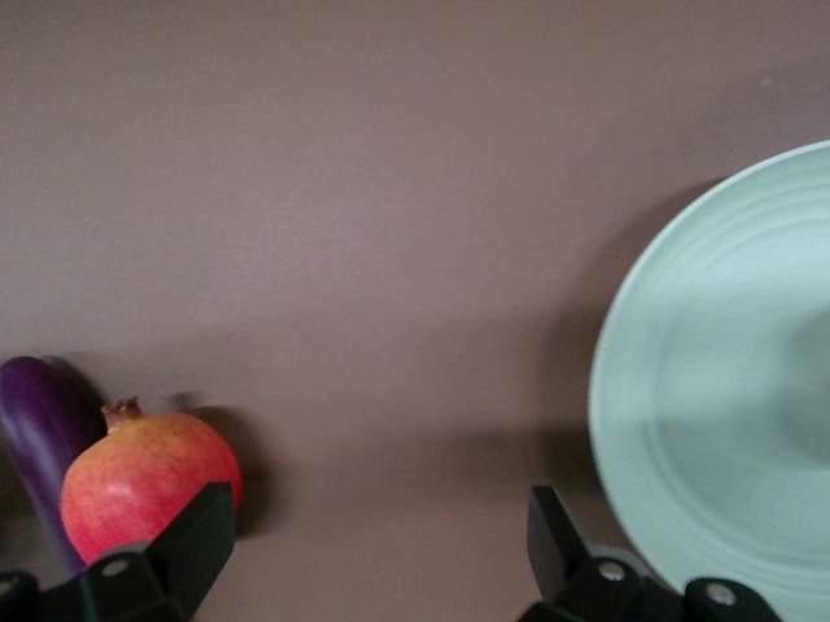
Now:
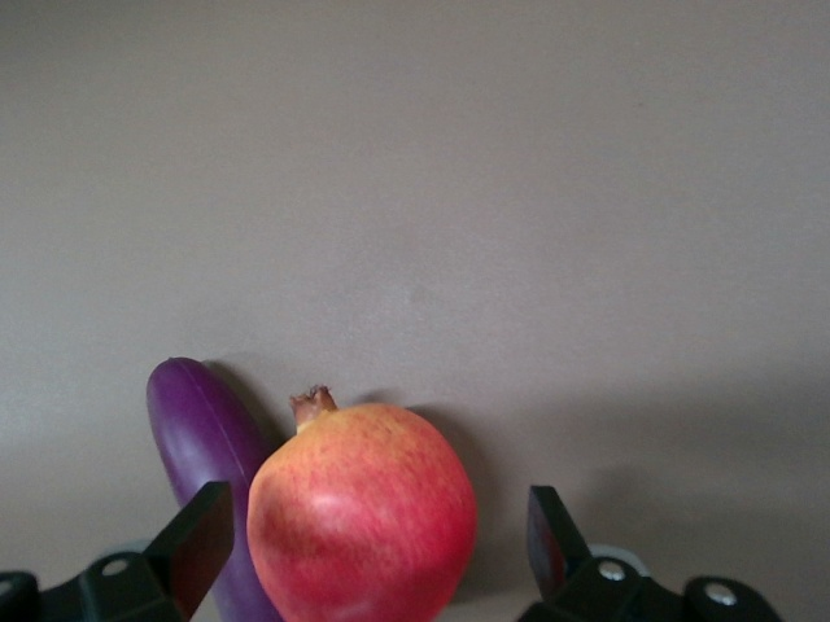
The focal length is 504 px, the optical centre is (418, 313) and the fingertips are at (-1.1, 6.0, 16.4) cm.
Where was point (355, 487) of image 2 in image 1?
[130, 485]
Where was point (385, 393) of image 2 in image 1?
[190, 394]
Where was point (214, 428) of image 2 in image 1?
[49, 420]
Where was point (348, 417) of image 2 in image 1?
[137, 431]
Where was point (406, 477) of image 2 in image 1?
[170, 477]
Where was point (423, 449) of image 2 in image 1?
[191, 454]
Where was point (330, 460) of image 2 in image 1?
[115, 466]
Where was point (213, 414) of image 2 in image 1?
[47, 409]
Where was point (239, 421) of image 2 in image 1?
[70, 414]
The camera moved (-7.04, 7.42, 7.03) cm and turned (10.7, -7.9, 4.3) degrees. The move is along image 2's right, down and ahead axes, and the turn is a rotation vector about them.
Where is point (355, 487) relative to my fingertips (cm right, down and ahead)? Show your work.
Same point in image 1: (130, 485)
Lens distortion: small
Corrected for the turn = (130, 485) rotated by (-10.7, 7.9, -4.3) degrees = (213, 602)
Parallax in x = 213 - 355 = -142 px
Pixels from centre = 213 - 418 = -205 px
Depth = (focal length * move right - pixels from centre * move ahead) / parallax = (504 * (-7.04) - (-205) * 7.03) / (-142) = (-3548.16 - (-1441.15)) / (-142) = -2107.01 / (-142) = 14.8 cm
Right of the camera = (x - centre x) * depth / focal length = (355 - 418) * 14.8 / 504 = -1.9 cm
Down from the camera = (y - centre y) * depth / focal length = (487 - 313) * 14.8 / 504 = 5.1 cm
Offset = (right, down, depth) - fingertips = (-1.9, 5.1, 14.8) - (-1.1, 6.0, 16.4) = (-0.8, -0.9, -1.6) cm
Would closing now pinch that exact spot? yes
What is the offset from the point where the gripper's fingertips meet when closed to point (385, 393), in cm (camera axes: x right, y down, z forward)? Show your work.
Same point in image 1: (190, 394)
Lens distortion: small
Corrected for the turn = (190, 394) rotated by (-10.7, 7.9, -4.3) degrees = (270, 503)
Parallax in x = 270 - 385 = -115 px
Pixels from centre = 270 - 418 = -148 px
Depth = (focal length * move right - pixels from centre * move ahead) / parallax = (504 * (-7.04) - (-148) * 7.03) / (-115) = (-3548.16 - (-1040.44)) / (-115) = -2507.72 / (-115) = 21.8 cm
Right of the camera = (x - centre x) * depth / focal length = (385 - 418) * 21.8 / 504 = -1.4 cm
Down from the camera = (y - centre y) * depth / focal length = (393 - 313) * 21.8 / 504 = 3.5 cm
Offset = (right, down, depth) - fingertips = (-1.4, 3.5, 21.8) - (-1.1, 6.0, 16.4) = (-0.3, -2.5, 5.4) cm
Would closing now pinch that exact spot? no
